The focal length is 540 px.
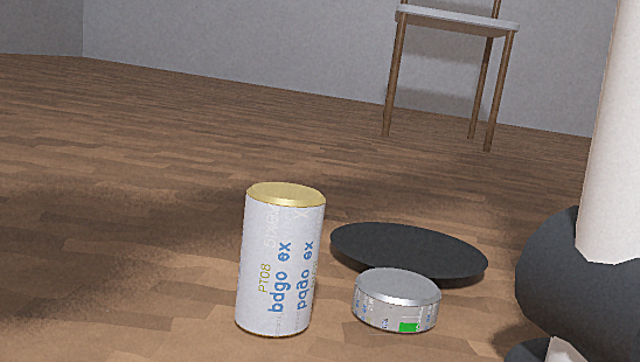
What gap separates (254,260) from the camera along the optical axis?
444mm

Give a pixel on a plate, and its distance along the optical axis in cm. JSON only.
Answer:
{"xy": [409, 249], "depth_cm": 72.1}

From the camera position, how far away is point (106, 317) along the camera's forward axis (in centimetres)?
46.5

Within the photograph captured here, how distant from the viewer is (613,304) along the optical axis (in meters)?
0.309

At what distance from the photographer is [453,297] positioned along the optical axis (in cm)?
58.7

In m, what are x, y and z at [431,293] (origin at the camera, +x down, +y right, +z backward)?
(0.107, 0.106, -0.500)

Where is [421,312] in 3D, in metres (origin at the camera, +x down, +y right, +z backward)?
(0.120, 0.092, -0.482)

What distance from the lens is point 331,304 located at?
0.535m

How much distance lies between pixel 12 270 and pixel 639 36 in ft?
1.803

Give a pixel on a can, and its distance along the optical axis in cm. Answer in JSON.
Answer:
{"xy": [396, 300], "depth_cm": 48.0}

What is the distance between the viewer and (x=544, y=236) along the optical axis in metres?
0.384

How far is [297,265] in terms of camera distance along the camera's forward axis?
0.443 metres

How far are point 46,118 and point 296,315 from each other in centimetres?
112.4

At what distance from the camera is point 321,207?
0.448m
